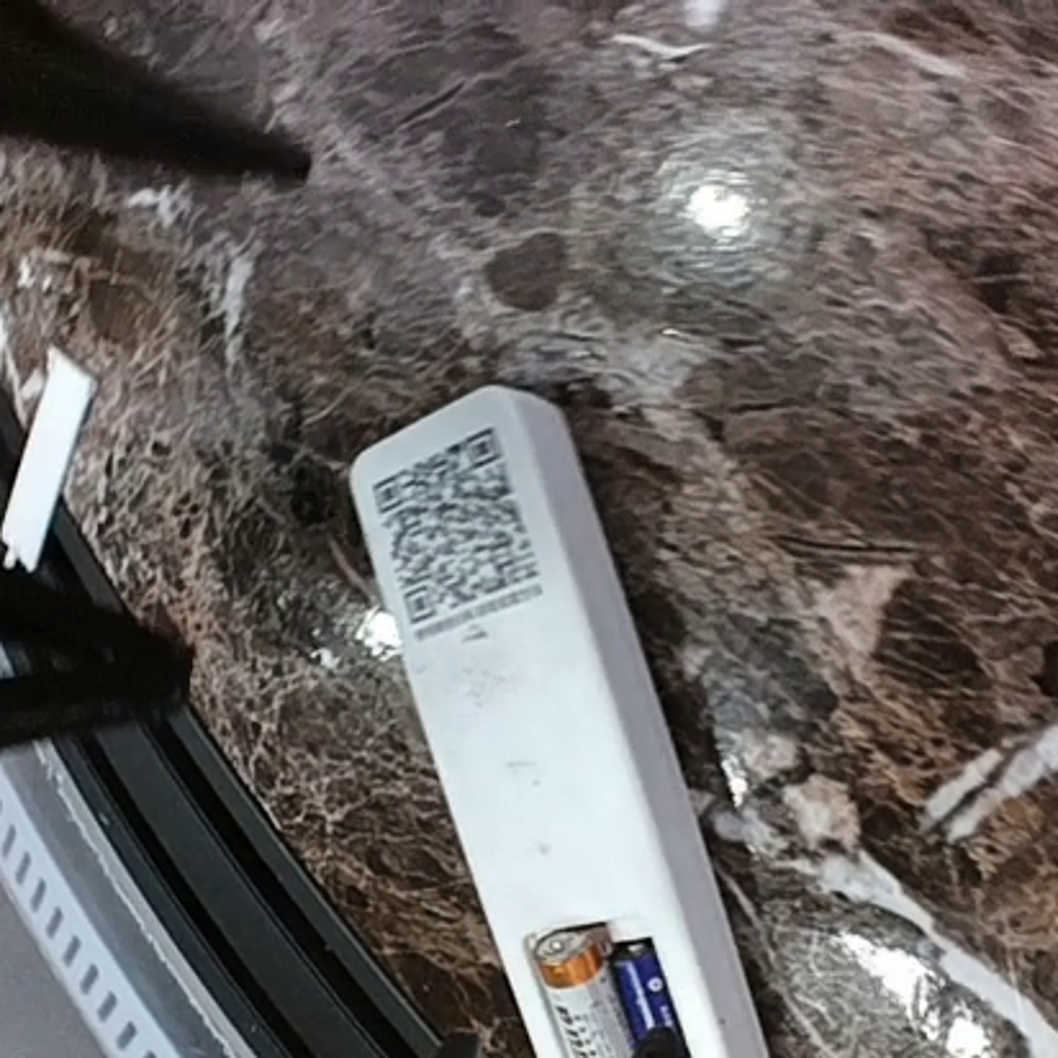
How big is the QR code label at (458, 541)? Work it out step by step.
Real span ~ 2.8 cm
Endpoints: (431, 457), (482, 616)
Span in pixels = sqrt((482 - 431)**2 + (616 - 457)**2) = 167 px
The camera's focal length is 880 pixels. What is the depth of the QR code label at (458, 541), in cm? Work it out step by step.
Distance = focal length * real span / span in pixels = 880 * 2.8 / 167 = 14.8 cm
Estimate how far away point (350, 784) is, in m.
0.181
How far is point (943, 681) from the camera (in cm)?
12.9
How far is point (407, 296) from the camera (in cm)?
16.8
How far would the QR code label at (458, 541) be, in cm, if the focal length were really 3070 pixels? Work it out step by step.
Distance = focal length * real span / span in pixels = 3070 * 2.8 / 167 = 51.5 cm
